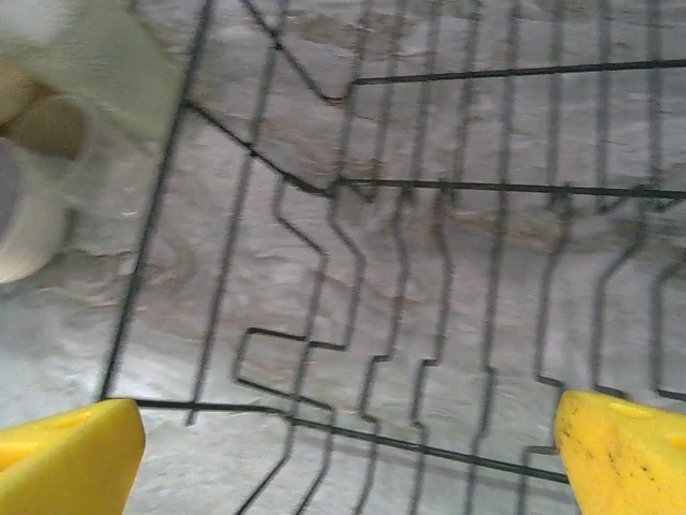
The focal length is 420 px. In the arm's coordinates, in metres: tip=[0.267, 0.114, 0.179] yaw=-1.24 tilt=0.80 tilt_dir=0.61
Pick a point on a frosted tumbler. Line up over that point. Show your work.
Frosted tumbler: at (81, 161)
Where the gripper would land: (426, 402)
Gap right in the picture: about -0.198 m
Gap up in the picture: about 0.150 m
Picture right, in the arm's axes = (cos(yaw), sin(yaw)) = (cos(-1.24), sin(-1.24)) = (0.325, -0.946)
Picture up, in the arm's axes = (-sin(yaw), cos(yaw)) = (0.946, 0.325)
Move = gap right * picture right + gap up * picture up = -0.198 * (0.325, -0.946) + 0.150 * (0.946, 0.325) = (0.078, 0.236) m
Target = tip + move = (0.267, 0.114) + (0.078, 0.236) = (0.345, 0.350) m
Length of the move = sqrt(0.078^2 + 0.236^2) = 0.249 m
Lined up before the move (within 0.02 m)? 0.249 >= 0.02, so no
